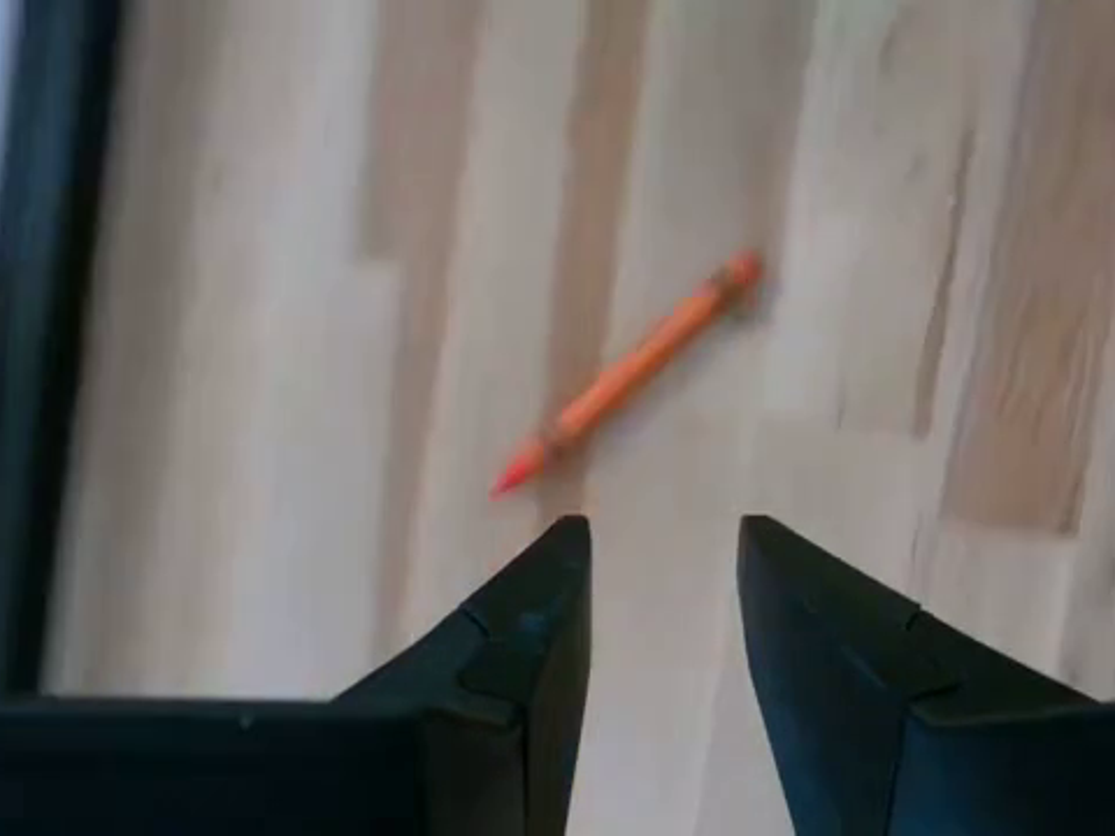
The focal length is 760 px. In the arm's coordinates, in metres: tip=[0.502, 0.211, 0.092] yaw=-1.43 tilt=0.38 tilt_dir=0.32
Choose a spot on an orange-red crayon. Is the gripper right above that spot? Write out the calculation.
Orange-red crayon: at (623, 379)
Where the gripper would land: (668, 504)
Error right in the image ≈ -0.011 m
Error up in the image ≈ 0.033 m
Image right, in the arm's axes = (cos(yaw), sin(yaw)) = (cos(-1.43), sin(-1.43)) = (0.140, -0.990)
Image up, in the arm's axes = (-sin(yaw), cos(yaw)) = (0.990, 0.140)
Move = error right × image right + error up × image up = -0.011 × (0.140, -0.990) + 0.033 × (0.990, 0.140) = (0.031, 0.016) m
Goal = tip + move = (0.502, 0.211) + (0.031, 0.016) = (0.533, 0.227) m
Distance to move = √(0.031² + 0.016²) = 0.035 m
Lined up (within 0.02 m)? 0.035 ≥ 0.02, so no
